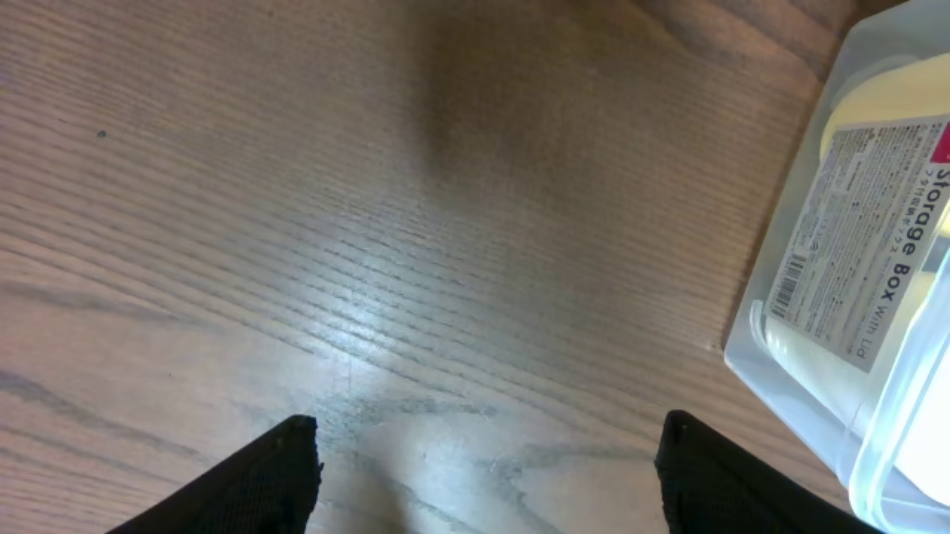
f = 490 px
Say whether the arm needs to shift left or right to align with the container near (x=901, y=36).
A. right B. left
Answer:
A.
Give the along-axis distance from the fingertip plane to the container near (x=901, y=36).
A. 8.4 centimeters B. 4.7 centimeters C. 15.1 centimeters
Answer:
C.
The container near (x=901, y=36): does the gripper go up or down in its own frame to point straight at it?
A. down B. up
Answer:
B.
